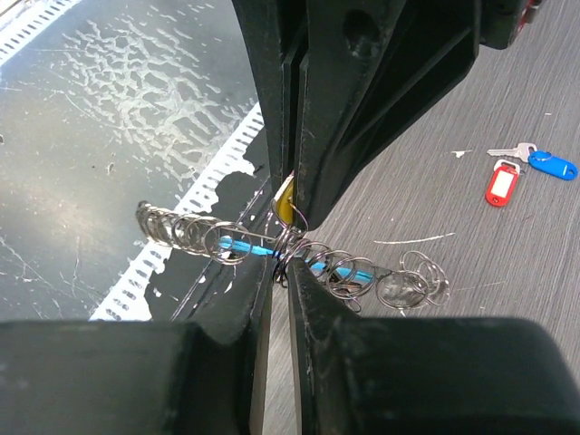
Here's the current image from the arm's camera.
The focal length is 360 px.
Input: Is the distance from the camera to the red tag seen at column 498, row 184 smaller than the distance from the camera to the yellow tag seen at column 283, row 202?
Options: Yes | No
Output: No
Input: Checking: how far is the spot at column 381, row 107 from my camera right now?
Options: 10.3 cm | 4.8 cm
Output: 10.3 cm
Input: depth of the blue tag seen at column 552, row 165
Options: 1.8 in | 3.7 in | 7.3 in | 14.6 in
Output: 14.6 in
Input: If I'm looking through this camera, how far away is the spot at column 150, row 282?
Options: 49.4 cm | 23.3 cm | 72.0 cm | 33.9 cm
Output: 33.9 cm
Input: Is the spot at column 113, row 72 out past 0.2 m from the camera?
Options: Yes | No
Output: Yes
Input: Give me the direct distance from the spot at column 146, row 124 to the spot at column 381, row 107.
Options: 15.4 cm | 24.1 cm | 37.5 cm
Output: 37.5 cm
